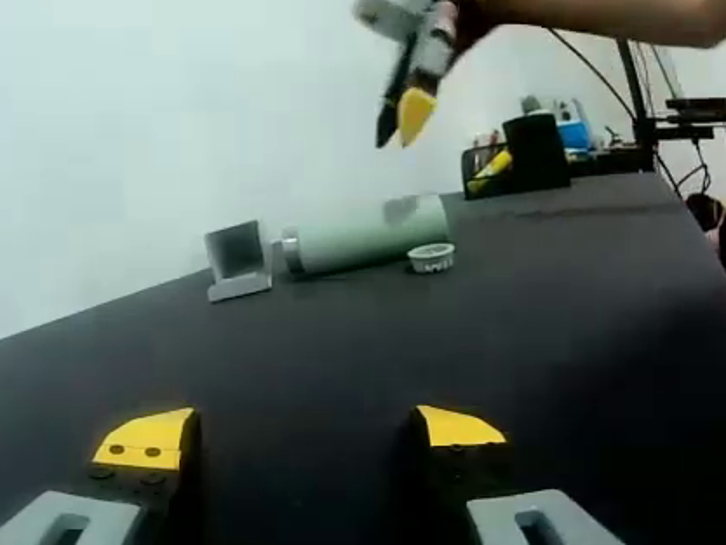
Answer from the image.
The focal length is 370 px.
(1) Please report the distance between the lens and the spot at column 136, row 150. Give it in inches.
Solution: 19.5 inches.
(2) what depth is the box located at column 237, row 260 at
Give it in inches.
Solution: 15.7 inches.
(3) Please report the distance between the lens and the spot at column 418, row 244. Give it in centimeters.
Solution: 36.0 centimeters.
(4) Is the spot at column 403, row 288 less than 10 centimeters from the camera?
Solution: No.
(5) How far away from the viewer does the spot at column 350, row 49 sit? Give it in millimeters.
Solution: 876 millimeters.
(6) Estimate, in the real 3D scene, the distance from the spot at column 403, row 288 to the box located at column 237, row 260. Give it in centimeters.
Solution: 20.8 centimeters.
